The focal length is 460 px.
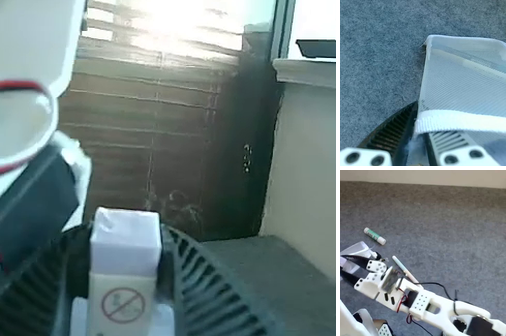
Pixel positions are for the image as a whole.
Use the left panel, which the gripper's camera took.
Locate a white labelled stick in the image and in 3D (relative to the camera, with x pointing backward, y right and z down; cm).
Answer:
[124,312], at (-11.9, -1.1, 3.6)

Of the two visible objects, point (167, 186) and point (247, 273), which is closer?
point (247, 273)

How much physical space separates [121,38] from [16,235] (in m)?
0.55

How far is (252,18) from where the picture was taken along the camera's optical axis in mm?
685

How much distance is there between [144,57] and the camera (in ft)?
2.10

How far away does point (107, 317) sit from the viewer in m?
0.12

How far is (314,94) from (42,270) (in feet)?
1.95

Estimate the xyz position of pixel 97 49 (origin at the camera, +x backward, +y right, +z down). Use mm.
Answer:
(-608, -93, -156)

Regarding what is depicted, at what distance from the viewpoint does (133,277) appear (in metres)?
0.12

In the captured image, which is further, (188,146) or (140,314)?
(188,146)

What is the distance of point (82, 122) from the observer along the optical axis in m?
0.62

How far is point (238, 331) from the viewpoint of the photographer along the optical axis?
90 mm

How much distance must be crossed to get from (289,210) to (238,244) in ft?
0.29

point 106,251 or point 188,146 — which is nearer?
point 106,251

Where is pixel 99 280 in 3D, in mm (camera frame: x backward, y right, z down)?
(-114, -17, 27)

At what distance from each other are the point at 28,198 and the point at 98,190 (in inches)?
21.77

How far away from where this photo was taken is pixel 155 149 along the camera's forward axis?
0.68 m

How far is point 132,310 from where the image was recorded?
11.8cm
